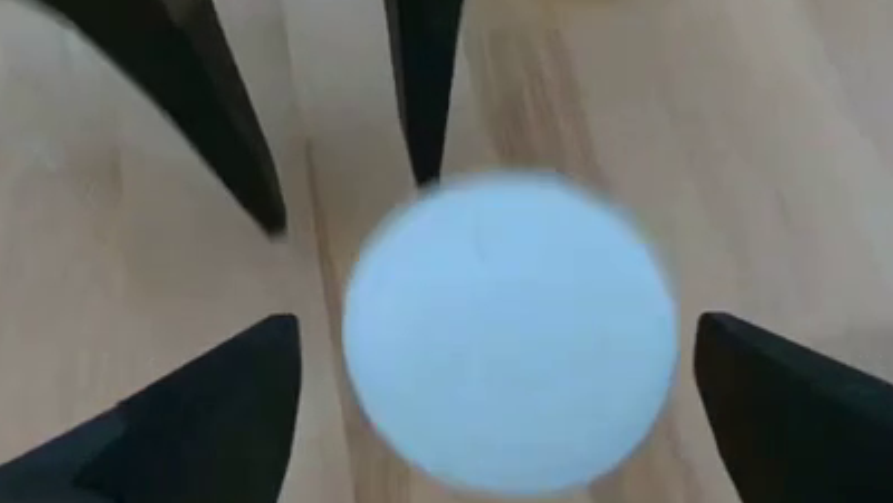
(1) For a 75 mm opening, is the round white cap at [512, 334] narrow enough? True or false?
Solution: True
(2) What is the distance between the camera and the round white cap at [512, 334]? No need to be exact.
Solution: Approx. 0.09 m
